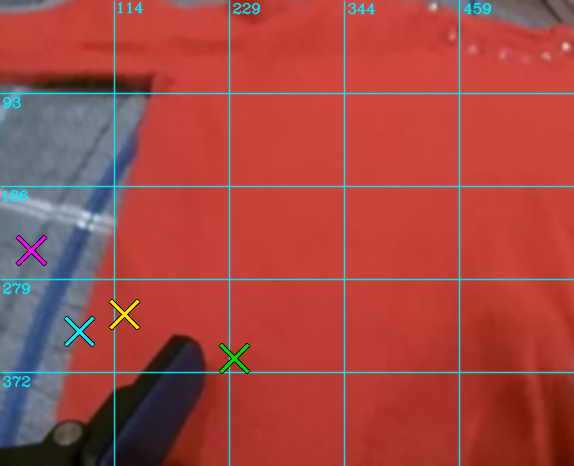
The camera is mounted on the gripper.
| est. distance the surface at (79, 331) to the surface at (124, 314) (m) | 0.02 |
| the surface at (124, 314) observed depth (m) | 0.16 |
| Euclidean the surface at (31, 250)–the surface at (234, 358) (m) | 0.11 |
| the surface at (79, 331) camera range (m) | 0.15 |
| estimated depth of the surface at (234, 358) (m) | 0.15 |
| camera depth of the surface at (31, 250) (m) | 0.17 |
